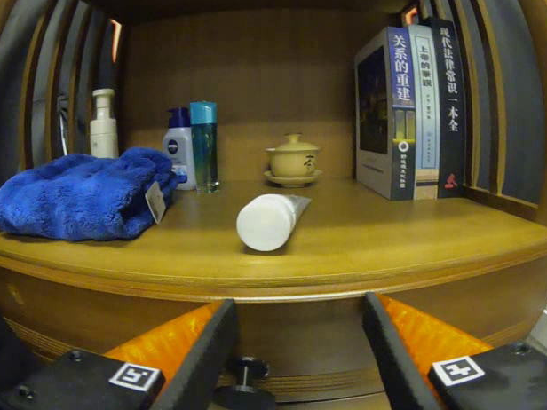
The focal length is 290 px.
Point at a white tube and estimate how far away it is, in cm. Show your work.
Position in the image: (269, 220)
Endpoints: (246, 205), (292, 231)
Apparent span = sqrt((292 - 246)**2 + (231 - 205)**2) = 53 px
True span ~ 3.6 cm
Distance = focal length * true span / apparent span = 290 * 3.6 / 53 = 19.7 cm
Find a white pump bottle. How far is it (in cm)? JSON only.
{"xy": [104, 124], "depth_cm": 37.7}
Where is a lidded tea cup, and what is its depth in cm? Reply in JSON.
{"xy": [295, 161], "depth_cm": 42.8}
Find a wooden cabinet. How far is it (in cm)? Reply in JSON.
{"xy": [273, 301], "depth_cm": 14.6}
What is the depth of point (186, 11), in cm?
43.0
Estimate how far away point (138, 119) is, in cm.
48.0
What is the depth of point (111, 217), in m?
0.19
